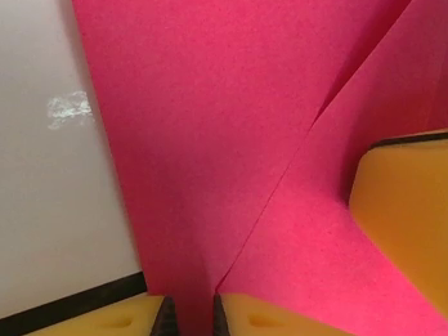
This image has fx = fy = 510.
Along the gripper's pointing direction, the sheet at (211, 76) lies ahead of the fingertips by 0.017 m.
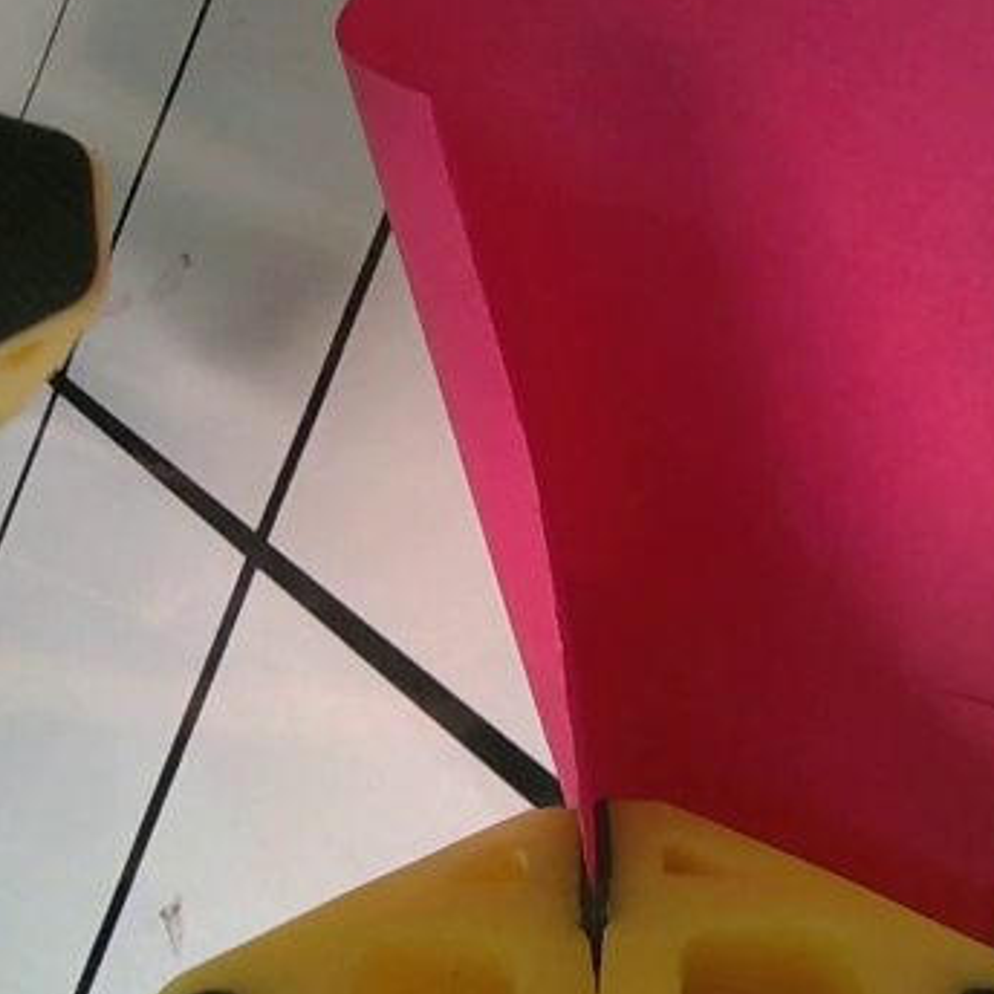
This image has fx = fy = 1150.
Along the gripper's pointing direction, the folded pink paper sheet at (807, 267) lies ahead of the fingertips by 0.034 m.
